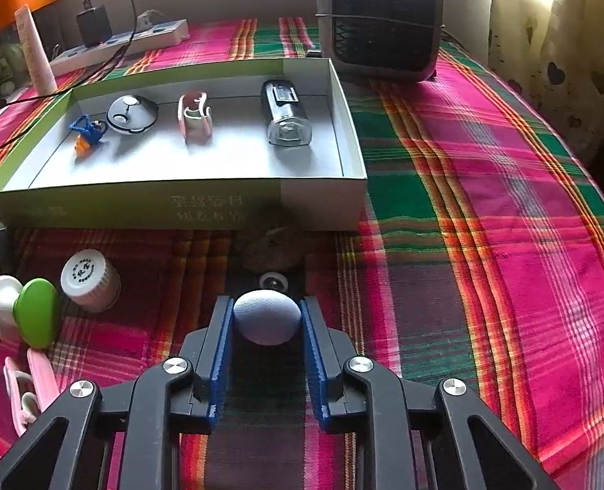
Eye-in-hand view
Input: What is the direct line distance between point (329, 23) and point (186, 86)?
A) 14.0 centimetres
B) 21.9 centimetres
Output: A
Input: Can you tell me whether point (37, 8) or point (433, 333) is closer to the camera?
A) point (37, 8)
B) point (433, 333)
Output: B
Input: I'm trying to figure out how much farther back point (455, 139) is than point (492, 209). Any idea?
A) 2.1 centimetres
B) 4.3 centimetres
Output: B
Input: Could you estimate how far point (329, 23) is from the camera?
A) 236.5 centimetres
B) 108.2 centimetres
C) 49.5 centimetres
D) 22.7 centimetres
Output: D
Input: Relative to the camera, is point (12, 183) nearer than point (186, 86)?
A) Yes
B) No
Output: A
